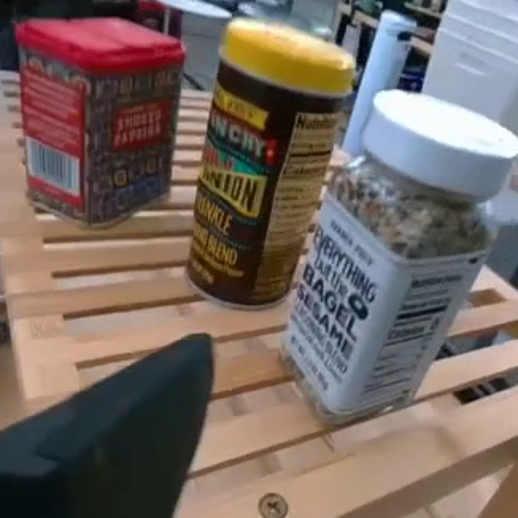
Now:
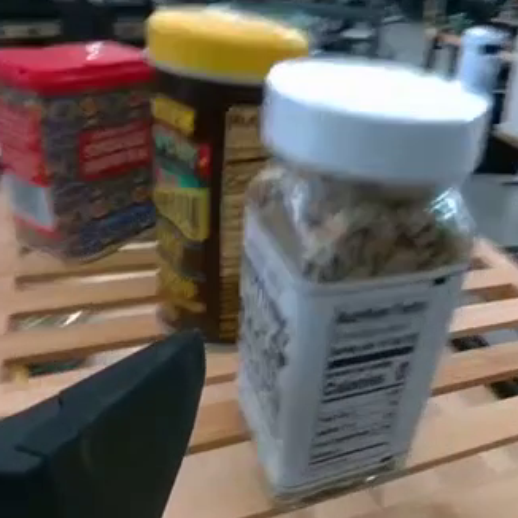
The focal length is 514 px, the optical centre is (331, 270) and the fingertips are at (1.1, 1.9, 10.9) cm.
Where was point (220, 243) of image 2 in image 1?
[269, 220]
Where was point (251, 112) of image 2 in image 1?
[311, 115]
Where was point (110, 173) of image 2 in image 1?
[133, 146]
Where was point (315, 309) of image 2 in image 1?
[400, 276]
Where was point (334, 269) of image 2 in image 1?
[419, 249]
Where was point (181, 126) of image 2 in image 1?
[253, 122]
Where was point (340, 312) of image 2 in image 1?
[415, 279]
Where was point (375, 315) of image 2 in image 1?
[433, 283]
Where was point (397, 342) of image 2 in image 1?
[438, 302]
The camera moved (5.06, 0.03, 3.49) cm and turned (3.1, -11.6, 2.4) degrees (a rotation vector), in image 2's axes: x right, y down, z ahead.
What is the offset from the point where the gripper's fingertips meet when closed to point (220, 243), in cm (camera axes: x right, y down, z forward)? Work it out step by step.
Same point in image 1: (269, 220)
Lens distortion: small
With the camera's turn undone = (269, 220) rotated by (-3.1, 11.6, -2.4) degrees = (372, 249)
Shift in x = 372 - 220 = 152 px
Pixels from centre = 372 - 331 = 41 px
Depth = (focal length * move right - pixels from centre * move ahead) / shift = (514 * 5.06 - 41 * 3.49) / 152 = (2600.84 - 143.09) / 152 = 2457.75 / 152 = 16.2 cm
Right of the camera = (x - centre x) * depth / focal length = (220 - 331) * 16.2 / 514 = -3.5 cm
Down from the camera = (y - centre y) * depth / focal length = (243 - 270) * 16.2 / 514 = -0.9 cm
Offset = (right, down, depth) - fingertips = (-3.5, -0.9, 16.2) - (1.1, 1.9, 10.9) = (-4.6, -2.8, 5.3) cm
Is that point where the fingertips would close? no
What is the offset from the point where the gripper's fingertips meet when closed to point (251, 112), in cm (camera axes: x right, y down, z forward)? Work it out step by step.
Same point in image 1: (311, 115)
Lens distortion: small
With the camera's turn undone = (311, 115) rotated by (-3.1, 11.6, -2.4) degrees = (409, 142)
Shift in x = 409 - 251 = 158 px
Pixels from centre = 409 - 331 = 78 px
Depth = (focal length * move right - pixels from centre * move ahead) / shift = (514 * 5.06 - 78 * 3.49) / 158 = (2600.84 - 272.22) / 158 = 2328.62 / 158 = 14.7 cm
Right of the camera = (x - centre x) * depth / focal length = (251 - 331) * 14.7 / 514 = -2.3 cm
Down from the camera = (y - centre y) * depth / focal length = (112 - 270) * 14.7 / 514 = -4.5 cm
Offset = (right, down, depth) - fingertips = (-2.3, -4.5, 14.7) - (1.1, 1.9, 10.9) = (-3.4, -6.4, 3.8) cm
Is that point where the fingertips would close? no
